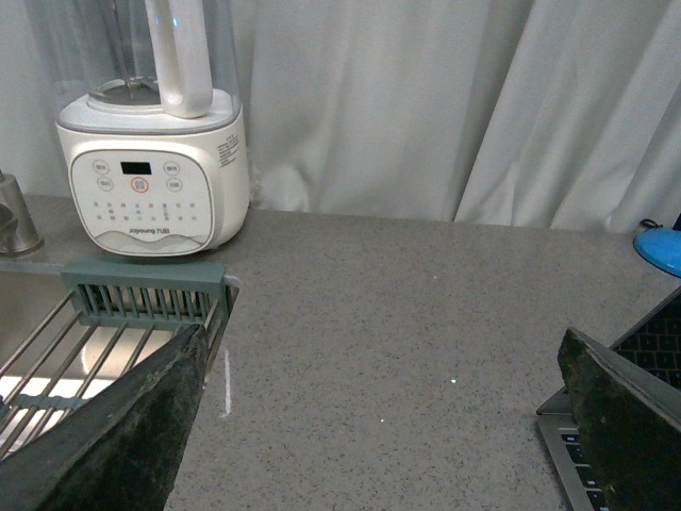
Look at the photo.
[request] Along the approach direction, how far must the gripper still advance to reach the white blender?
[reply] approx. 0.392 meters
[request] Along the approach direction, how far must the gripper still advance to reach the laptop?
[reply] approx. 0.123 meters
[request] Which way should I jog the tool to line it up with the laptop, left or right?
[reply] right
